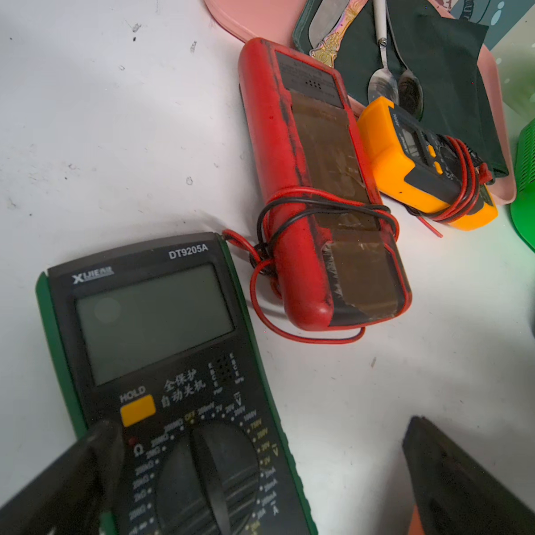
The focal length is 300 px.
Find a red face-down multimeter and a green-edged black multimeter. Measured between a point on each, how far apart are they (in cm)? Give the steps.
Red face-down multimeter: pixel (333, 249), depth ≈ 16.5 cm
Green-edged black multimeter: pixel (146, 316), depth ≈ 13.5 cm
Offset in the image plane ≈ 9.6 cm
Depth offset = 16.5 − 13.5 = 3.0 cm
Straight-line distance = √(offset in the image plane² + depth offset²) = √(9.6² + 3.0²) = 10.1 cm
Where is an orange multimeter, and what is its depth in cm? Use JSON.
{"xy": [419, 166], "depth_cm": 21.3}
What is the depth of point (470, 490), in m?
0.067
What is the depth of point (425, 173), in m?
0.215
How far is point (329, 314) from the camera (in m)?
0.150
